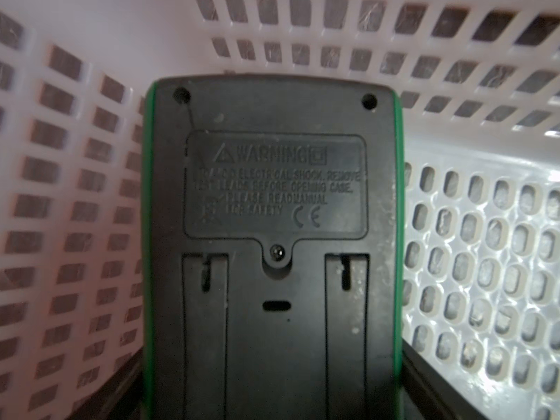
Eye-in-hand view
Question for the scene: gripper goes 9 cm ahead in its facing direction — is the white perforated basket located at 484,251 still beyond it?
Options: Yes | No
No
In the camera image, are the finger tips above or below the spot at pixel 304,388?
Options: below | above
above
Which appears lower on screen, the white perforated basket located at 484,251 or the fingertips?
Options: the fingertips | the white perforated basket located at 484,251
the fingertips
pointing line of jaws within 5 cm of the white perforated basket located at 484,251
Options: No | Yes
No
